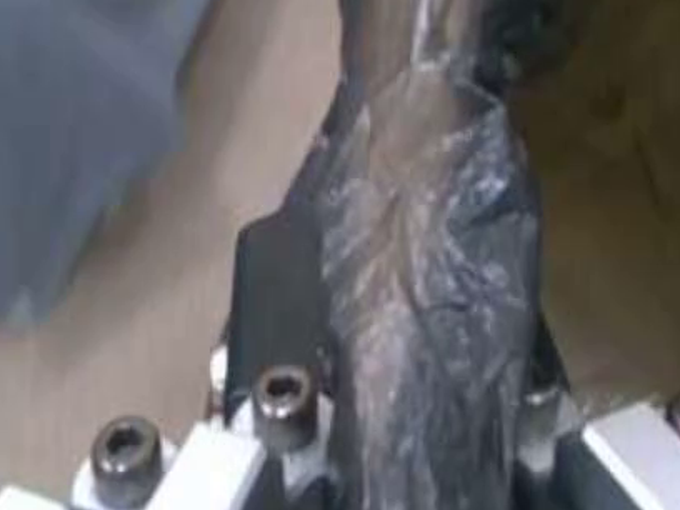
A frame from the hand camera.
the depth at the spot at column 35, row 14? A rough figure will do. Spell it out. Forty-seven centimetres
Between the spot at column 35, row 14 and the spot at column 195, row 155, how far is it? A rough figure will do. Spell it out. Thirty-one centimetres
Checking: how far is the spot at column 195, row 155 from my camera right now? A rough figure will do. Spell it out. Seventy-eight centimetres
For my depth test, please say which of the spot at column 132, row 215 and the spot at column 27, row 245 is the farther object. The spot at column 132, row 215
